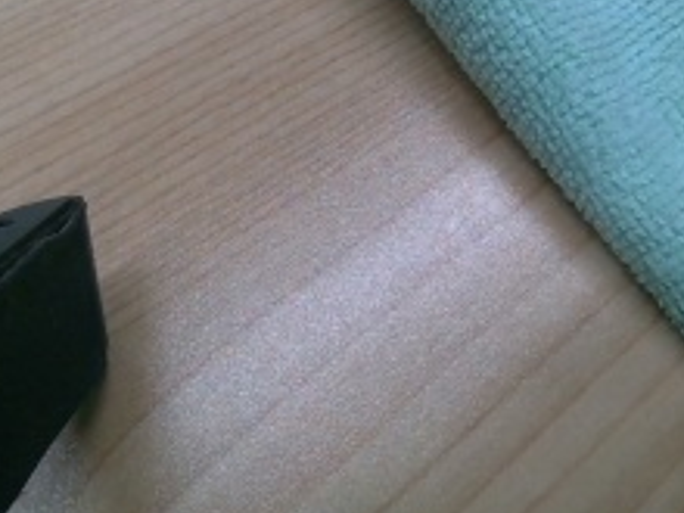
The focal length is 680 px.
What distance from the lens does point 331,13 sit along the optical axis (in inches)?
4.68

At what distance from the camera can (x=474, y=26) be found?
0.094 metres

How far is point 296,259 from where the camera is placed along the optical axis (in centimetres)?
10.2

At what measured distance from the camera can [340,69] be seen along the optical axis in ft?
0.375

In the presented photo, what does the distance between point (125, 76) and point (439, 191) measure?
56mm

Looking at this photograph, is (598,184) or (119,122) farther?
(119,122)

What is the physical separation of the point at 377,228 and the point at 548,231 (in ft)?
0.086

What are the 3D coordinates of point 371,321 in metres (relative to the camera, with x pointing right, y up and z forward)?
(0.004, -0.009, 0.098)

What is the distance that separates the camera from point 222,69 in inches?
4.54

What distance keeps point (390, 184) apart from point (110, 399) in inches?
2.01

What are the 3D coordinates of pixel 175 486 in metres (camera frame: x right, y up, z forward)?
(-0.022, -0.030, 0.091)

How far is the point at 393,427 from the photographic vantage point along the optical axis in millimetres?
93

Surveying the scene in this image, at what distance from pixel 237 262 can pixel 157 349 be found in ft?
0.055

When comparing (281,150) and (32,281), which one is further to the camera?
(281,150)

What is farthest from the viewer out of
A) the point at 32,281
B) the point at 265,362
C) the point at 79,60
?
the point at 79,60

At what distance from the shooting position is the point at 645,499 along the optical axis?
0.088 m

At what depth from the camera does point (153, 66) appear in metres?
0.116

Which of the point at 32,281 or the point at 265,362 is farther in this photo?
the point at 265,362

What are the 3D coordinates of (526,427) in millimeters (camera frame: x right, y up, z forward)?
(25, -23, 92)

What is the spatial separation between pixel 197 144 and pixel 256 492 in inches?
2.13

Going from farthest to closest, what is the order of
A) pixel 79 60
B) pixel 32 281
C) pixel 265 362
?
pixel 79 60 → pixel 265 362 → pixel 32 281

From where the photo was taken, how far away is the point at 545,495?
0.088 meters

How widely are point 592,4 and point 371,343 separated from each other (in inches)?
2.33
